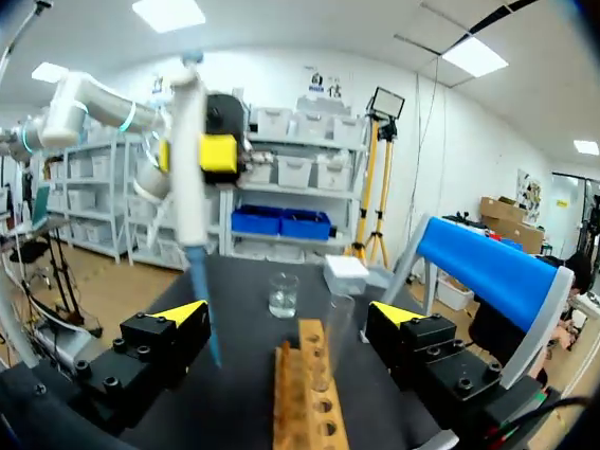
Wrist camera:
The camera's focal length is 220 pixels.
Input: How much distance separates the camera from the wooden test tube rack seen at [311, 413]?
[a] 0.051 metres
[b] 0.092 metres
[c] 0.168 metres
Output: c
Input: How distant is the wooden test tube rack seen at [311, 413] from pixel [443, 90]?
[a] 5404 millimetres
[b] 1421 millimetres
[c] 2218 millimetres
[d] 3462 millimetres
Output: d
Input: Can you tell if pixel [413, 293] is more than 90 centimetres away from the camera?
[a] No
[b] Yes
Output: b
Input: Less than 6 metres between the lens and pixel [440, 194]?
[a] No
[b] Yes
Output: b
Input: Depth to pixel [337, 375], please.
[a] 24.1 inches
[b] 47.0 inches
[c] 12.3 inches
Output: c
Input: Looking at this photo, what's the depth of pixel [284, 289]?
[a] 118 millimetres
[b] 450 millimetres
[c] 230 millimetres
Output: b
